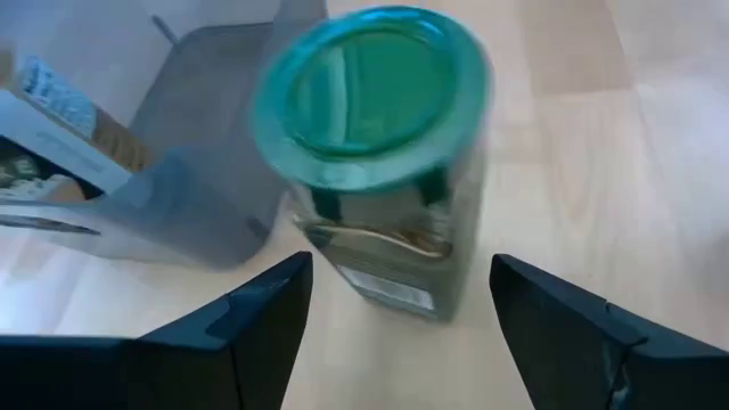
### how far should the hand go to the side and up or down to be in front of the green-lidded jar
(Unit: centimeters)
0.9 cm left, then 5.2 cm up

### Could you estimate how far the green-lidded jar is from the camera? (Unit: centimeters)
6.6 cm

